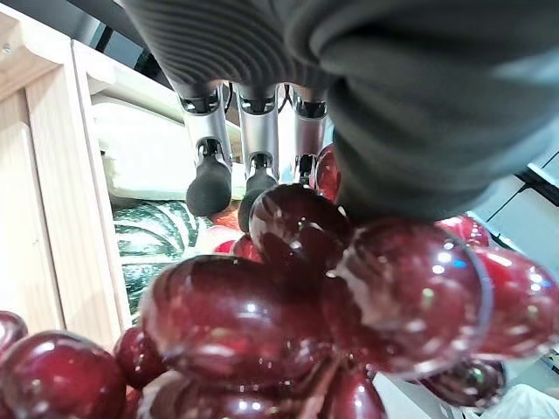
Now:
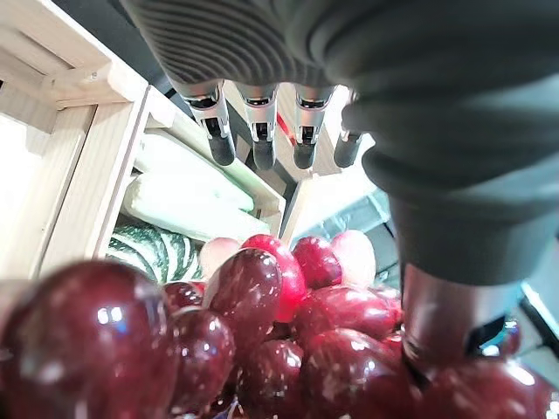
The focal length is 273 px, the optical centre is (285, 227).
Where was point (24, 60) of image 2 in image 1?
out of view
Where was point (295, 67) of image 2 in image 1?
on the gripper
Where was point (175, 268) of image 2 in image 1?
[187, 232]
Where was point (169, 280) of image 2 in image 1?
[186, 246]
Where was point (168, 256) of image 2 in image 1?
[174, 224]
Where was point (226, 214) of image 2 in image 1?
hidden
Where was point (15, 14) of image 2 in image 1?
out of view
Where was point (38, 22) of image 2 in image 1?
out of view
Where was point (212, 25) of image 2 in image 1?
on the gripper
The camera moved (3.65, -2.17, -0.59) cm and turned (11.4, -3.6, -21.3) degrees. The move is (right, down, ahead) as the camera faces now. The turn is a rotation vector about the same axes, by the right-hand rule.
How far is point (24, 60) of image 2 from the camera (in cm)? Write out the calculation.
Same point in image 1: out of view, so can't triangulate
Depth by eye ≈ 29.4 cm
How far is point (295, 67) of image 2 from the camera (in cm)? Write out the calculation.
Same point in image 1: it moves with the camera, so can't triangulate
Depth by eye ≈ 7.6 cm
